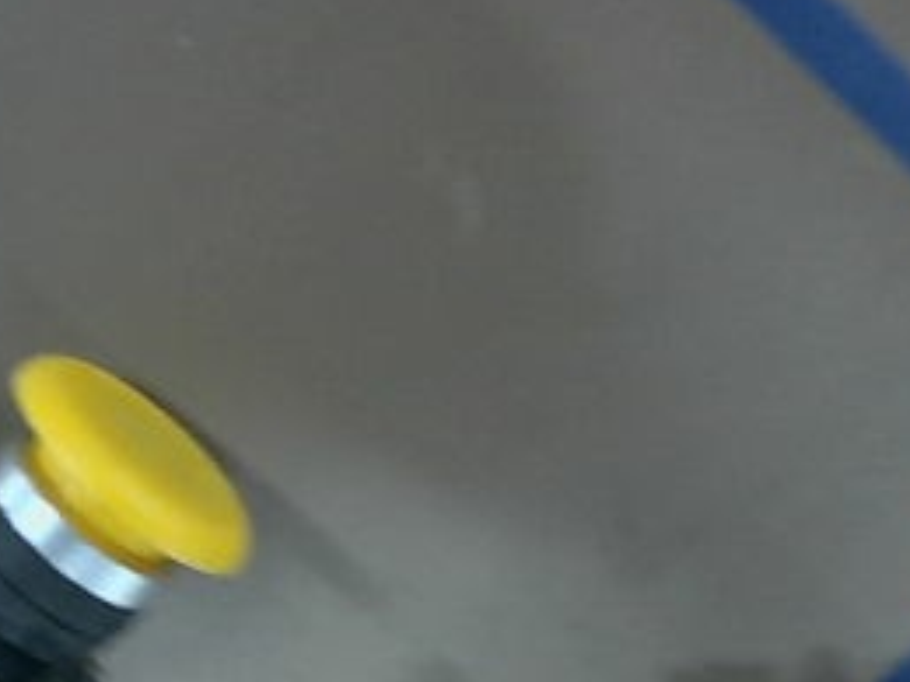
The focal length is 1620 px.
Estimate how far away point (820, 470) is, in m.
0.241
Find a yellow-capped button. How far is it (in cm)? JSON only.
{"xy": [113, 463], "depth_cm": 20.8}
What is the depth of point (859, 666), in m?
0.246
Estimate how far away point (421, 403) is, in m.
0.239
